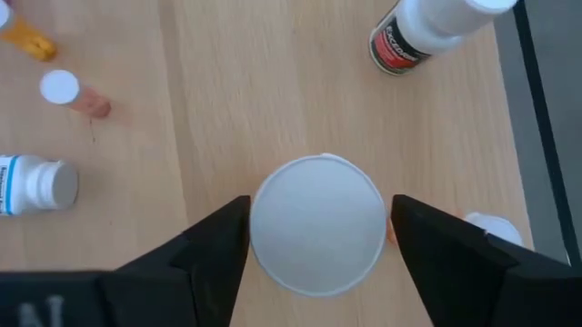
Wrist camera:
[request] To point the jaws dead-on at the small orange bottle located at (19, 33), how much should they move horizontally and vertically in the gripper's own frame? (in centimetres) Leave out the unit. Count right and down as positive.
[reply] [-22.3, -7.1]
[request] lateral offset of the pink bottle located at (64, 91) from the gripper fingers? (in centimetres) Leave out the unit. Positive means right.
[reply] -17.8
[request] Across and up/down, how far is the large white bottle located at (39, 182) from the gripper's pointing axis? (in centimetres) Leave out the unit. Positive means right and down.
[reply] [-20.9, 4.0]
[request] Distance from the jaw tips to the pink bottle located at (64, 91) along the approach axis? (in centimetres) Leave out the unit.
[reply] 12.7
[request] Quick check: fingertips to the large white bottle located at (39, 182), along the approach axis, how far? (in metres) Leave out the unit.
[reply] 0.116
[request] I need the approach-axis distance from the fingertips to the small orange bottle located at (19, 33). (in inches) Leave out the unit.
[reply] 6.2
